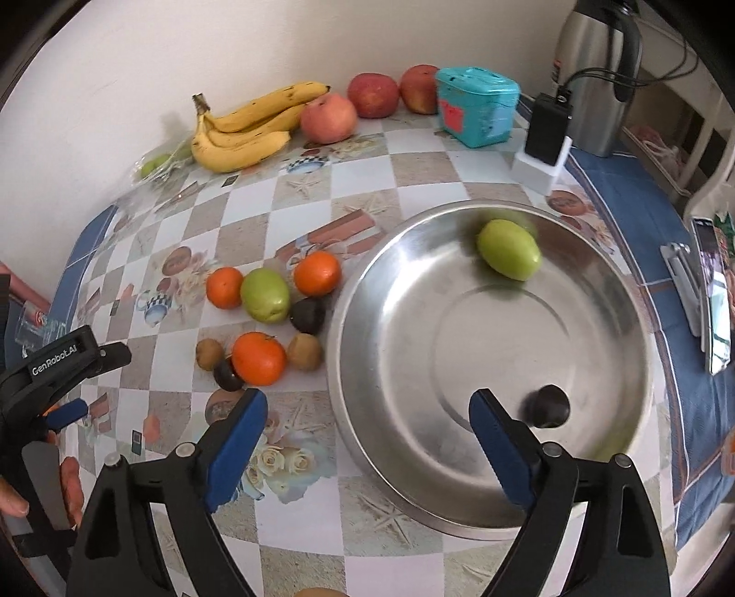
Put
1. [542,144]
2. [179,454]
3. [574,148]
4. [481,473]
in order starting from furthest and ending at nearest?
[574,148] > [542,144] > [481,473] > [179,454]

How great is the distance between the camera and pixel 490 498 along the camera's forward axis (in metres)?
0.136

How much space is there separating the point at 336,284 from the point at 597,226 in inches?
10.43

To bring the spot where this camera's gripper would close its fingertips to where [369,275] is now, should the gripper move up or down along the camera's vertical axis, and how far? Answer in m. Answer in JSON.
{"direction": "up", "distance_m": 0.063}

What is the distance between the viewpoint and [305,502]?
0.520 feet

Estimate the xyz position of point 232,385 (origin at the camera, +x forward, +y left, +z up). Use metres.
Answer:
(0.187, 0.099, -0.051)

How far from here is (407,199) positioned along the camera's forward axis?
0.805ft

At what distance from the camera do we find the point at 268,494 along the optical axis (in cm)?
16.3

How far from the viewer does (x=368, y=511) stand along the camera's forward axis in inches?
5.95

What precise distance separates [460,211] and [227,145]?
34.4 centimetres

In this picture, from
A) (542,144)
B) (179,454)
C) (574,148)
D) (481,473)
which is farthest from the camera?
(574,148)

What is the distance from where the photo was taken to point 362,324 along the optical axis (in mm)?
185

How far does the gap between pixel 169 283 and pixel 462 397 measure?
316 millimetres

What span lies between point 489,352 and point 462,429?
5.6 cm

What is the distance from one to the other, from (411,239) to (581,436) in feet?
0.626

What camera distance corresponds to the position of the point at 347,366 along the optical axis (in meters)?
0.167

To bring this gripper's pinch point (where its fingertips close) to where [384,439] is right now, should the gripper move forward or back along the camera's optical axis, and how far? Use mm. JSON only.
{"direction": "forward", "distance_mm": 29}

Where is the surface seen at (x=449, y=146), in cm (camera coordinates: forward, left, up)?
(27.5, -9.6, 19.7)

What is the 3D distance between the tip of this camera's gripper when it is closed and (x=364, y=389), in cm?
4.2

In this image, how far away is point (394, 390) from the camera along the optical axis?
18.0 cm

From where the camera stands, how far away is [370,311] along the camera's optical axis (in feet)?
0.624

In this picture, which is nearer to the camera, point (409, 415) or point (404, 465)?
point (404, 465)

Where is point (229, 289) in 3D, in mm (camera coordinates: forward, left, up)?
(212, 112, 22)

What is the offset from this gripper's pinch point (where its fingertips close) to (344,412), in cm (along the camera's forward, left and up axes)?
(2.1, 1.3, -1.7)

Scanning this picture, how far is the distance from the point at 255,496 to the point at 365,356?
0.134 metres

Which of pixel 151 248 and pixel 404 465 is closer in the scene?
pixel 404 465

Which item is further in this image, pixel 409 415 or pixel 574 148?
pixel 574 148
